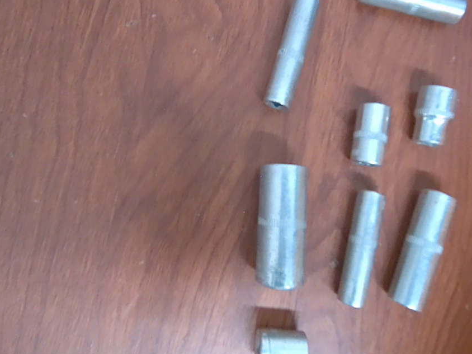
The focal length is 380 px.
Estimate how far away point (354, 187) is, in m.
0.170
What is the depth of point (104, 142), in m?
0.161
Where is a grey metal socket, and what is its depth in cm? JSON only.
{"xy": [303, 11], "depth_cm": 16.1}
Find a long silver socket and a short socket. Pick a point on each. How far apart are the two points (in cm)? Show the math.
Long silver socket: at (434, 209), depth ≈ 16.0 cm
Short socket: at (374, 116), depth ≈ 16.0 cm
Gap across the image ≈ 4.5 cm
Depth gap = 16.0 - 16.0 = 0.0 cm
Straight-line distance = sqrt(gap across the image^2 + depth gap^2) = sqrt(4.5^2 + 0.0^2) = 4.5 cm
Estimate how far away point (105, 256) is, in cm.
16.0
